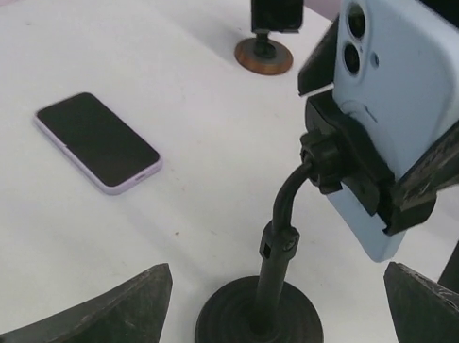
Q: If you cut the picture in two and binned the half without the phone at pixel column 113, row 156, which half, right or left, did you bin?
A: right
Q: After flipping this image so top swaps with bottom, is the phone on the left or right?
A: left
